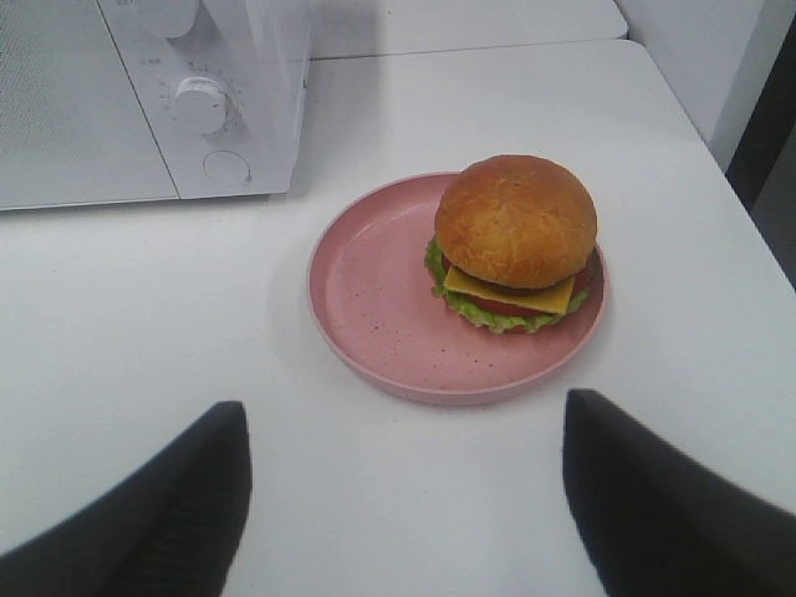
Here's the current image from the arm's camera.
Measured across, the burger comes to 11.3 centimetres.
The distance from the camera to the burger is 35.9 centimetres.
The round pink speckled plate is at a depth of 42.6 centimetres.
